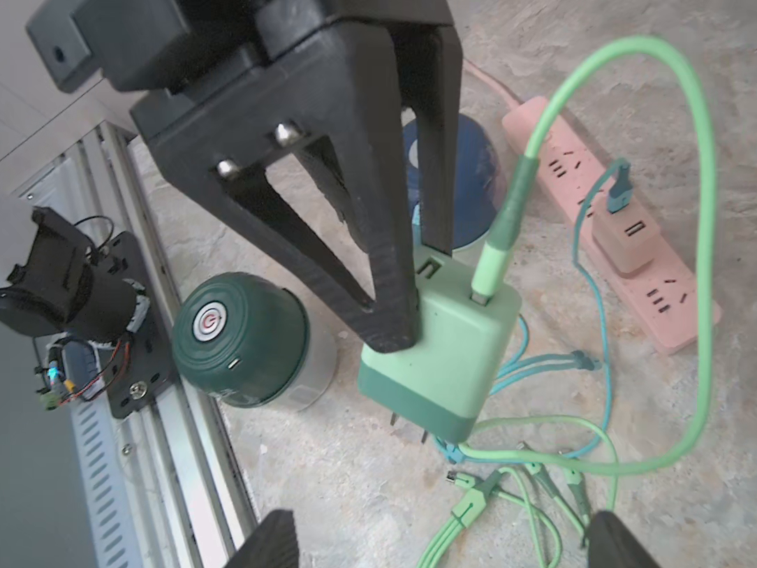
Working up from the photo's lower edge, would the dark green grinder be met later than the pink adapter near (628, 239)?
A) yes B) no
B)
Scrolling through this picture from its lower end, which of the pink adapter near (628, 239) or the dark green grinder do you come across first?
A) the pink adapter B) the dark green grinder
B)
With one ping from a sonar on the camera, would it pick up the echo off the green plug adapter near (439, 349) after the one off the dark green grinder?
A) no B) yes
A)
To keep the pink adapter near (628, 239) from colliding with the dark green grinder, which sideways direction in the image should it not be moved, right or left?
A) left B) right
A)
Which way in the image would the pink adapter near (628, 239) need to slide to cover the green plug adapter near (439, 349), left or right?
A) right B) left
B)
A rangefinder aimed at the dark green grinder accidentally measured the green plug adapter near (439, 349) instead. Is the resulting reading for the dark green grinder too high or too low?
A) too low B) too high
A)
